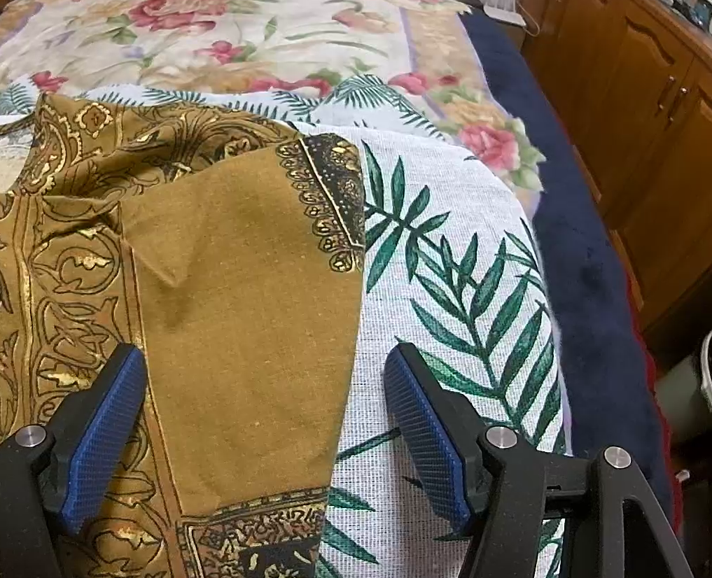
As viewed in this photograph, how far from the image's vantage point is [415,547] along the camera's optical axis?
102 mm

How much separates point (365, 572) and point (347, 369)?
0.188 ft

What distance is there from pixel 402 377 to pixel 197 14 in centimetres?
102.6

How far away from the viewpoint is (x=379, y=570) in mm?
98

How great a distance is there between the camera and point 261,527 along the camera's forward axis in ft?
0.302

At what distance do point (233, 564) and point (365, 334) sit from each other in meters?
0.078

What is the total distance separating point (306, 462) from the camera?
0.334 feet

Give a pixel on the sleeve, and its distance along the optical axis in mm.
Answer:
[248,280], 124 mm

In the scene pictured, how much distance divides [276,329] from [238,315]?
0.038ft

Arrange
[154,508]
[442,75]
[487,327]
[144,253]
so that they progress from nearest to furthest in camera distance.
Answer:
[154,508]
[144,253]
[487,327]
[442,75]

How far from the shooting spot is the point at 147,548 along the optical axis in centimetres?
8.2

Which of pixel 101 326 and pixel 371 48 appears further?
pixel 371 48

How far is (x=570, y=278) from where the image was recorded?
0.517 m

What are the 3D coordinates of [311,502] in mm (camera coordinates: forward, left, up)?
(98, 9, -53)

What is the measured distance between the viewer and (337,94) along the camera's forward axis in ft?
1.653

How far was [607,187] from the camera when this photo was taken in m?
1.182

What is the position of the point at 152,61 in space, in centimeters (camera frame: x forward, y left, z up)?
(64.8, 36.0, 41.6)

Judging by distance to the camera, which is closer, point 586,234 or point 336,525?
point 336,525

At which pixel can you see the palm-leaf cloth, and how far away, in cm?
(458, 280), 15.1 cm
